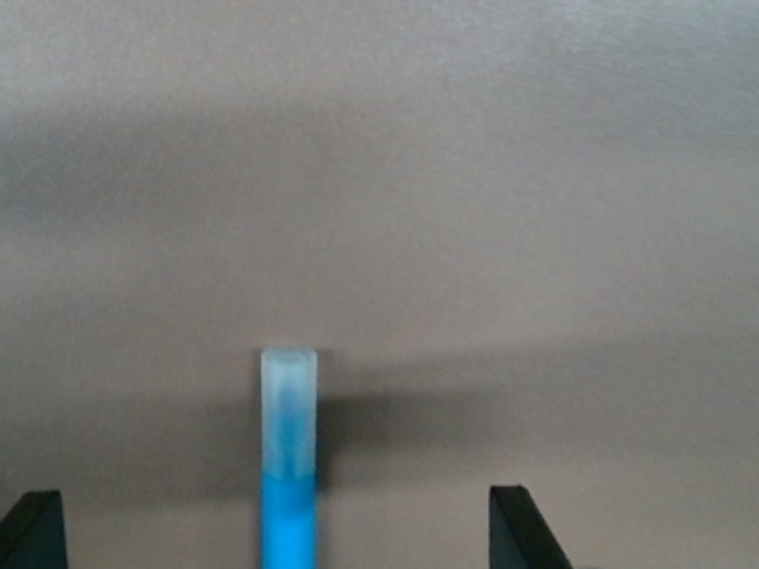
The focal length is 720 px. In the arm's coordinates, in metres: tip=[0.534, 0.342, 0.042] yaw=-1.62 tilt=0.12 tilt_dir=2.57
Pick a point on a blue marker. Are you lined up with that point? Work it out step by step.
Blue marker: pixel (289, 370)
Where the gripper would land: (290, 436)
Error right in the picture ~ 0.000 m
Error up in the picture ~ 0.017 m
Picture right, in the arm's axes = (cos(yaw), sin(yaw)) = (cos(-1.62), sin(-1.62)) = (-0.049, -0.999)
Picture up, in the arm's axes = (-sin(yaw), cos(yaw)) = (0.999, -0.049)
Move = error right * picture right + error up * picture up = 0.000 * (-0.049, -0.999) + 0.017 * (0.999, -0.049) = (0.017, -0.001) m
Goal = tip + move = (0.534, 0.342) + (0.017, -0.001) = (0.551, 0.341) m
Distance to move = sqrt(0.017**2 + (-0.001)**2) = 0.017 m
Lined up (within 0.02 m)? 0.017 < 0.02, so yes
